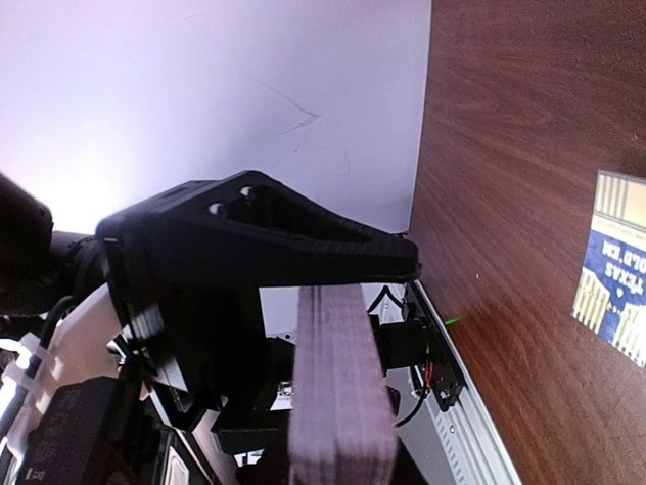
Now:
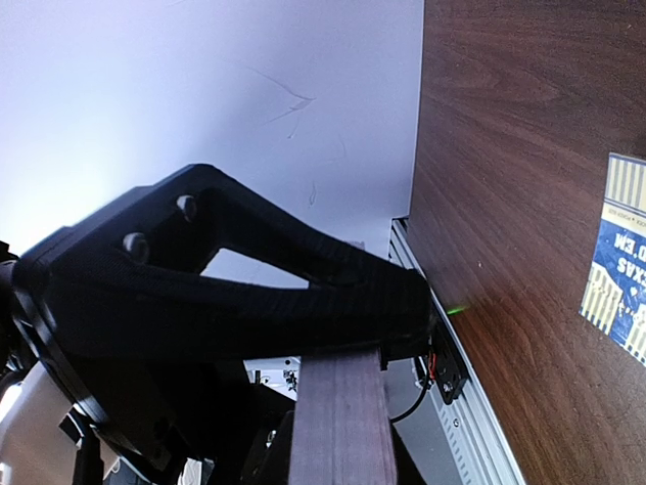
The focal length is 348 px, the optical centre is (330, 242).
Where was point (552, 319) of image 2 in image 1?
[546, 324]
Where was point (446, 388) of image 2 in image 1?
[442, 395]
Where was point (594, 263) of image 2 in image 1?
[584, 269]
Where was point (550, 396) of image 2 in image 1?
[544, 397]
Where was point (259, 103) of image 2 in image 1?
[268, 118]
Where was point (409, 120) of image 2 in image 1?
[411, 139]
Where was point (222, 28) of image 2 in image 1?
[236, 42]
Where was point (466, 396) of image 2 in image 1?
[462, 403]
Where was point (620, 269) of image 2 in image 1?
[608, 273]
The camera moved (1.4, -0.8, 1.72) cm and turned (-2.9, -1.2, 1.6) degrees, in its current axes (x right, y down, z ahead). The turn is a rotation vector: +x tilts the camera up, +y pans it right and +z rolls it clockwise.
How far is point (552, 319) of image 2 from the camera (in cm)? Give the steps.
Match in image 1: (546, 324)
Lens distortion: too large to triangulate
Depth by eye ~ 20.8 cm
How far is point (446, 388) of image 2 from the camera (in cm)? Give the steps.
Match in image 1: (442, 395)
Lens distortion: too large to triangulate
Depth by eye ~ 37.1 cm
